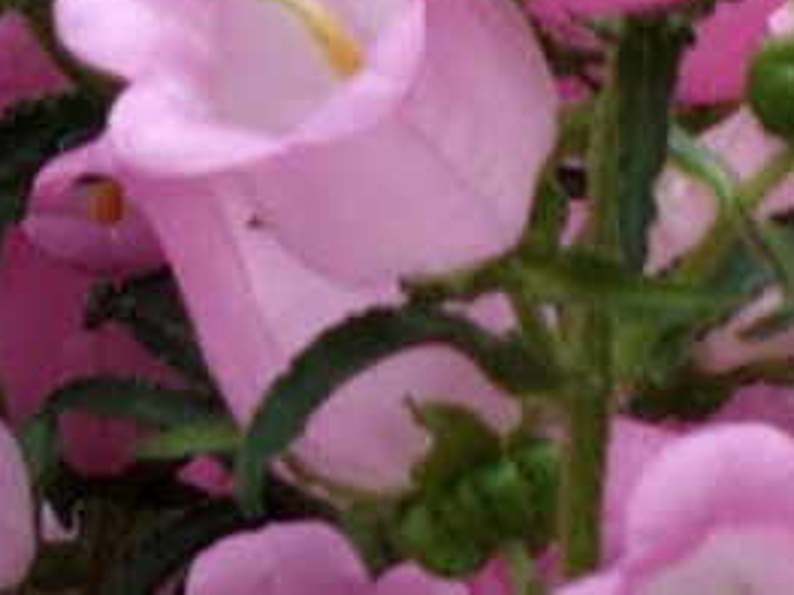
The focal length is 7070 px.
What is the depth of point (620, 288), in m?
0.580
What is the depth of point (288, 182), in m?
0.578
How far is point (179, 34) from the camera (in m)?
0.578
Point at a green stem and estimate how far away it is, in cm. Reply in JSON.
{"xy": [596, 333], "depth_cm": 58.9}
